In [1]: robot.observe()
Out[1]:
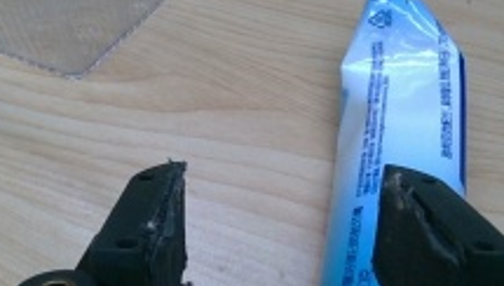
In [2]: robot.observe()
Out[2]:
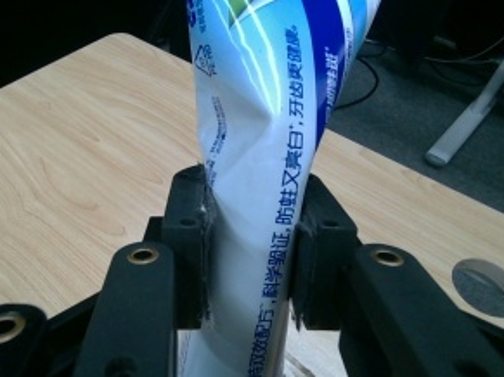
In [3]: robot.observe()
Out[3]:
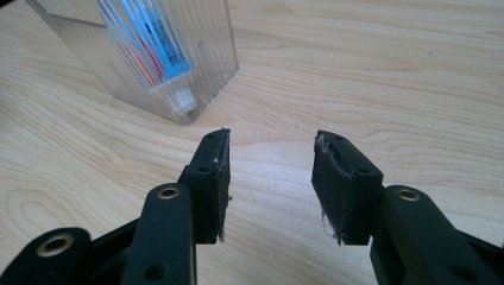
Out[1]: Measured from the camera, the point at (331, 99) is 0.226 m away.
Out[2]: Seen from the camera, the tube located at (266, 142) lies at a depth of 0.077 m.
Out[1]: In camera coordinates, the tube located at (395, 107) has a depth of 0.175 m.
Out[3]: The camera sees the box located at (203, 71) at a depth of 0.191 m.
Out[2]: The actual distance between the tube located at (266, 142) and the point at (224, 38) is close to 0.023 m.
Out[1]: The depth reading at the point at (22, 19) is 0.215 m.
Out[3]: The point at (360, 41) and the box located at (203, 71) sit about 0.146 m from each other.
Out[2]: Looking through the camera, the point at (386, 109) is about 1.491 m away.
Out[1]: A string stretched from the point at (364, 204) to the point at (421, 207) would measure 0.064 m.
